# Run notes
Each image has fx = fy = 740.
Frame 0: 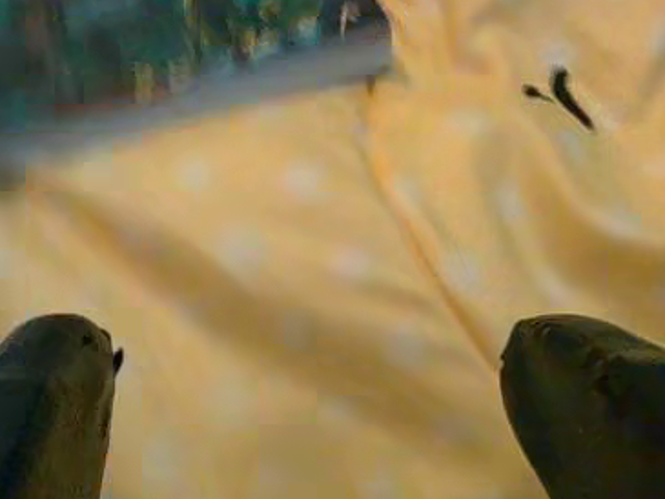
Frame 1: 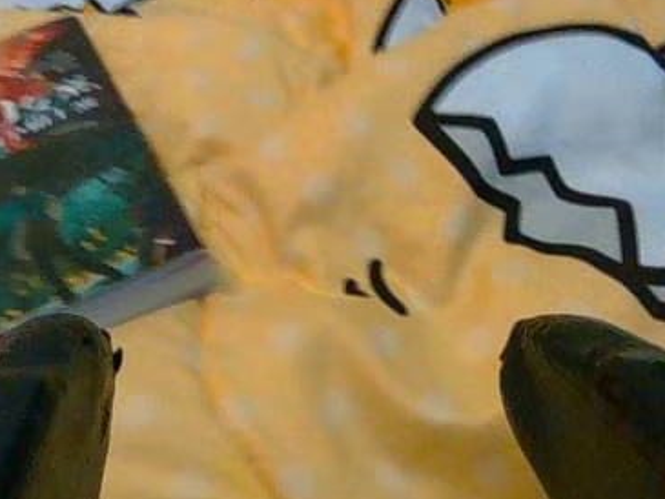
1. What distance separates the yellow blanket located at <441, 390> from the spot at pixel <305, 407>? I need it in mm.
41 millimeters.
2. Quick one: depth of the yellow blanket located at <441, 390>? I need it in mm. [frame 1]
221 millimeters.
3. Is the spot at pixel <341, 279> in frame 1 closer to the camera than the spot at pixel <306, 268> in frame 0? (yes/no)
No.
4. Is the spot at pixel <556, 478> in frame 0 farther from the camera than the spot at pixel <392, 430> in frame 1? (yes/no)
No.
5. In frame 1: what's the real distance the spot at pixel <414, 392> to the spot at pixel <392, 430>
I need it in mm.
13 millimeters.
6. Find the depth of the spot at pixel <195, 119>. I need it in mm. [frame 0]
227 millimeters.
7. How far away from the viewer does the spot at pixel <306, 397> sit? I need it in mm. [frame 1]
217 millimeters.
